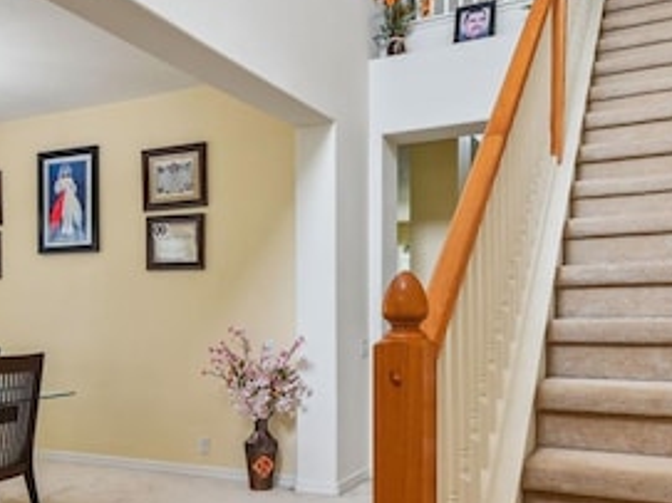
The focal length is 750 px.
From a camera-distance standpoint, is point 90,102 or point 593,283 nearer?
point 593,283

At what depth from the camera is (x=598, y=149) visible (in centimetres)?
338

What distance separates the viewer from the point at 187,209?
208 inches

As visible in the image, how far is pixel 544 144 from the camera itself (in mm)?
2940

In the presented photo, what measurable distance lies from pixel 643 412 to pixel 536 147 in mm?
1035

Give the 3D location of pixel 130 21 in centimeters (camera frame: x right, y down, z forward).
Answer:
(-80, -88, 294)

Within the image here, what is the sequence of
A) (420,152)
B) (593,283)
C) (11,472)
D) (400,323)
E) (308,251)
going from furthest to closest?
(420,152), (308,251), (11,472), (593,283), (400,323)

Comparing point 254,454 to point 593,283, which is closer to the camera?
point 593,283

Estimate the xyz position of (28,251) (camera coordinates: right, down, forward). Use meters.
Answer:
(-2.46, 0.01, 5.82)

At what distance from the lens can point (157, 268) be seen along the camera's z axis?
5345mm

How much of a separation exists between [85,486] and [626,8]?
4.37 m

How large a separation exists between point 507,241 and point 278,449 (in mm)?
2934

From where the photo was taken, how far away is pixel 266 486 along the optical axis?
4573 millimetres

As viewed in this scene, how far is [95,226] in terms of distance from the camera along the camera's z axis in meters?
5.55

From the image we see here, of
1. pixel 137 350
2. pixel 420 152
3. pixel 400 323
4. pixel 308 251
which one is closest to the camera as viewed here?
pixel 400 323

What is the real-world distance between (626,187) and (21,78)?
3776 mm

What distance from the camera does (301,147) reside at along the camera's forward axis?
456cm

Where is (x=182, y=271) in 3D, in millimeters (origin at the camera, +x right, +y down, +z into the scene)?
(-1106, 152, 5271)

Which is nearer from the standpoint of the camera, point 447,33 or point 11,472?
point 11,472

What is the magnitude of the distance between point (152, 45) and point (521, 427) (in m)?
2.20

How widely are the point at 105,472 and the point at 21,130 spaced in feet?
9.17

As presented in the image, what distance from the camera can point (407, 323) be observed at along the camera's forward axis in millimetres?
1335

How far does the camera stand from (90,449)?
5405 millimetres
